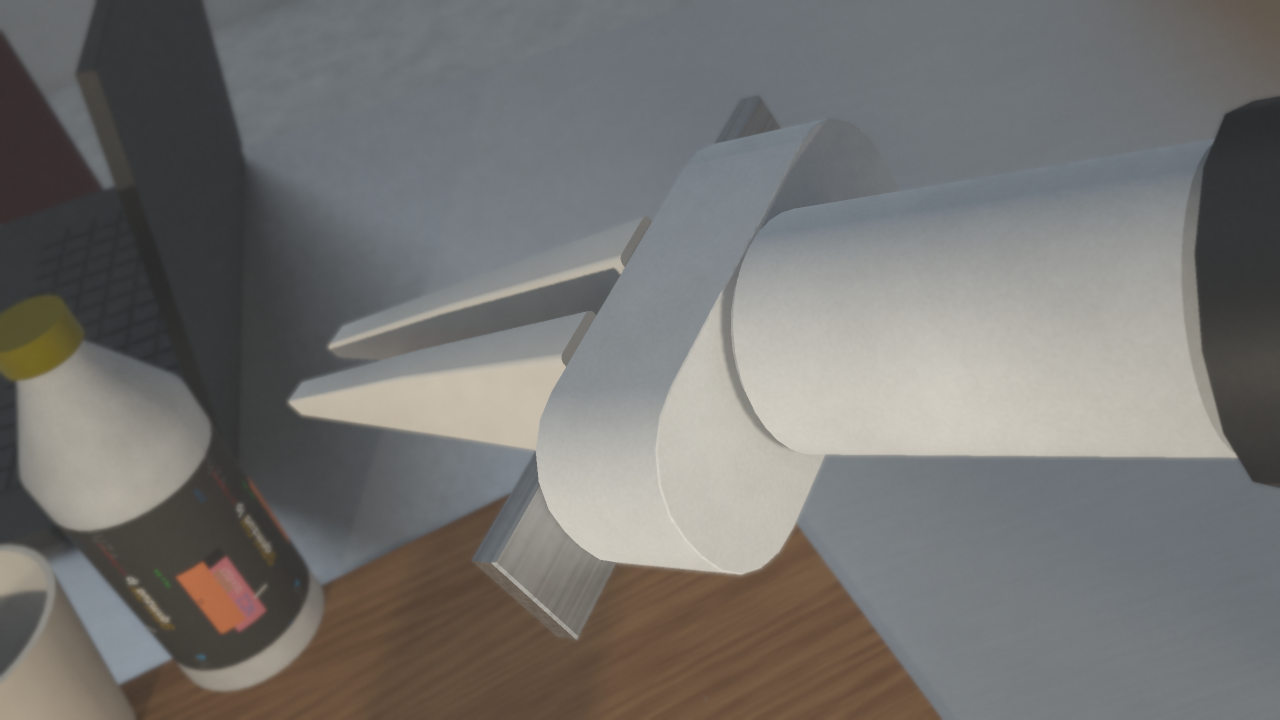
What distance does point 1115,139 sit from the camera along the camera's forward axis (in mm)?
643

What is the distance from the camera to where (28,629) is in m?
0.506

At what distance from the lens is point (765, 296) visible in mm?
188

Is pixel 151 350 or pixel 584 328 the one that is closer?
pixel 584 328

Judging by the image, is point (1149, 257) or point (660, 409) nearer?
point (1149, 257)

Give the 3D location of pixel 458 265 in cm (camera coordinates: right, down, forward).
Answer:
(-10.5, -5.5, 70.8)

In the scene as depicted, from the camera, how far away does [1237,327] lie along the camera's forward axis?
136 mm

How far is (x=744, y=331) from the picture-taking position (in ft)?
0.624

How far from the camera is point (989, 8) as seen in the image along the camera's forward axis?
2.538ft

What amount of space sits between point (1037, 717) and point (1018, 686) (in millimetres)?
13

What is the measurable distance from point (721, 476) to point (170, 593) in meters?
0.344

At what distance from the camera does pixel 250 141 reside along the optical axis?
2.593 metres

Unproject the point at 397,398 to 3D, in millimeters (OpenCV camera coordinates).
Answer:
(-53, 8, 269)

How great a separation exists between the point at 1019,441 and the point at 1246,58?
0.596 m

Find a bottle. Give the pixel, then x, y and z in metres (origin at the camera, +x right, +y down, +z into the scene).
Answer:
(156, 501), at (-0.176, 0.051, 0.444)

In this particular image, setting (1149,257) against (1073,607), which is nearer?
(1149,257)

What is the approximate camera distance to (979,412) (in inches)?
6.62

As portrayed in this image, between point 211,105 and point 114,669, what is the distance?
0.369 m
